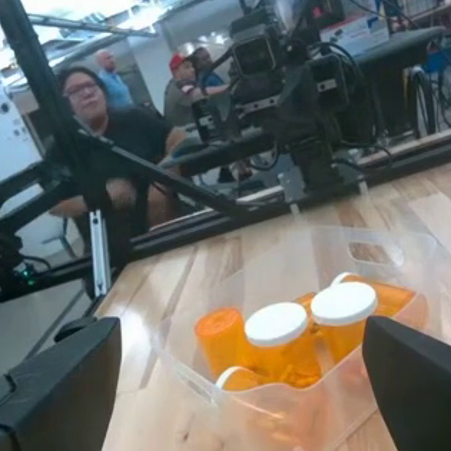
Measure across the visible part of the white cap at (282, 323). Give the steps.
Physical size ≈ 4.2 cm
Opposite edges: (247, 332), (306, 317)
Apparent size = √((306 - 247)² + (332 - 317)²) = 61 px
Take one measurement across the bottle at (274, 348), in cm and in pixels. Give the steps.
Physical size ≈ 4.2 cm
Opposite edges: (252, 354), (312, 340)
Apparent size = √((312 - 252)² + (354 - 340)²) = 62 px
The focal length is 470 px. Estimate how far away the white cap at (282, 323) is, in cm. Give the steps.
Depth = focal length × physical size / apparent size = 470 × 4.2 / 61 = 32.4 cm
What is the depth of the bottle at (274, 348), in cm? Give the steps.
Depth = focal length × physical size / apparent size = 470 × 4.2 / 62 = 31.8 cm
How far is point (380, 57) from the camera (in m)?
1.167
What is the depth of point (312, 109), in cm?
53.2
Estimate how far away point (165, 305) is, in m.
0.606
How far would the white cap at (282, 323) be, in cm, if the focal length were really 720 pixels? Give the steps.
Depth = focal length × physical size / apparent size = 720 × 4.2 / 61 = 49.6 cm
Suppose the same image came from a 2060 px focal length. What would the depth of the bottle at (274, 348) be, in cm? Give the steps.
Depth = focal length × physical size / apparent size = 2060 × 4.2 / 62 = 139.5 cm
